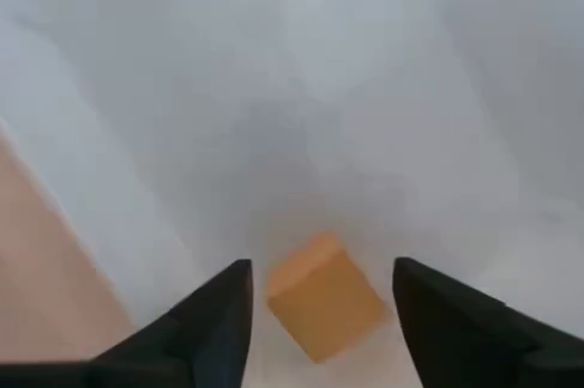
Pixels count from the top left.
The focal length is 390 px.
Q: According to the camera on the gripper, do we move up or down to point at the orange cube at x=323, y=313?
A: down
